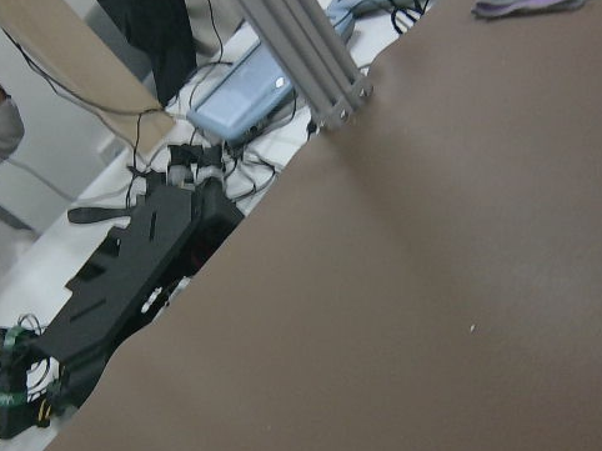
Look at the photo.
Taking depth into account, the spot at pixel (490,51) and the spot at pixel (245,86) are 54.7cm apart.
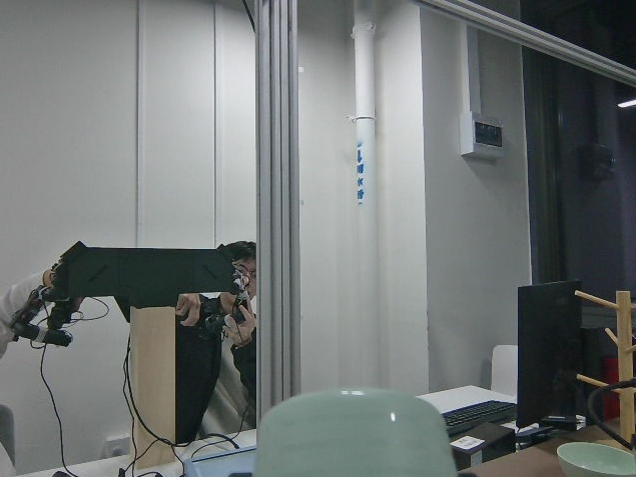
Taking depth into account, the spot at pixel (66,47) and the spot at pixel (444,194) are 215.0cm apart.
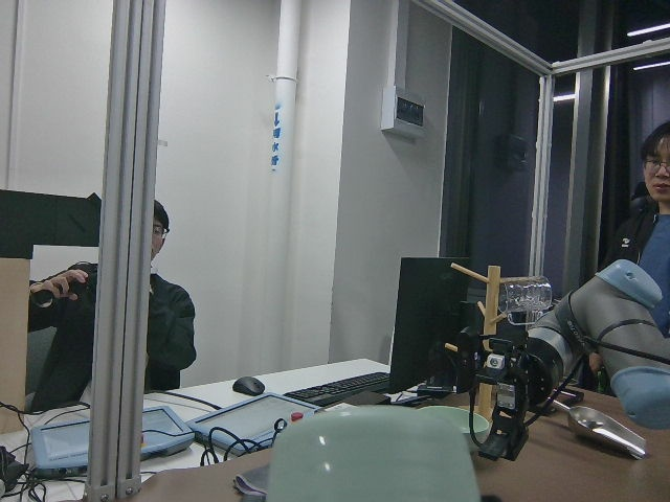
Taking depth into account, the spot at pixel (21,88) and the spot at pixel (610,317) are 251.4cm apart.
